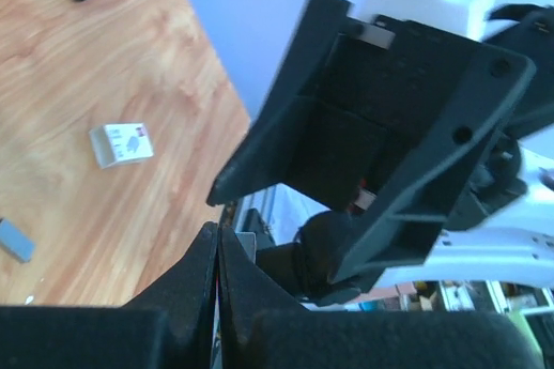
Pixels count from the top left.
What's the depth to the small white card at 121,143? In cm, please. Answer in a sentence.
The small white card at 121,143 sits 36.4 cm from the camera.
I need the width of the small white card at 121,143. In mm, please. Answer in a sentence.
Side to side, the width of the small white card at 121,143 is about 33 mm.
